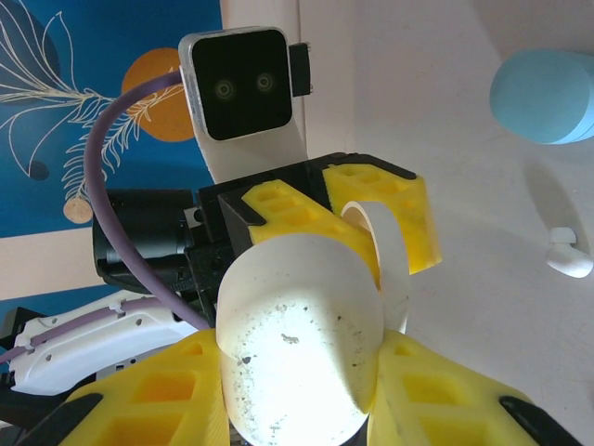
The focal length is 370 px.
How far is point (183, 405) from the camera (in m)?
0.060
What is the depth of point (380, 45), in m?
0.366
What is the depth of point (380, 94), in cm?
38.2
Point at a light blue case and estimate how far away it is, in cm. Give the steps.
Pixel: (548, 93)
Opposite edges: (541, 49), (541, 143)
Size in the image = 143 - 49 = 94 px
Physical size ≈ 4.4 cm
Depth = focal length * physical size / size in the image = 370 * 4.4 / 94 = 17.3 cm
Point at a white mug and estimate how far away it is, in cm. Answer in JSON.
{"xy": [297, 361], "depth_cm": 7.1}
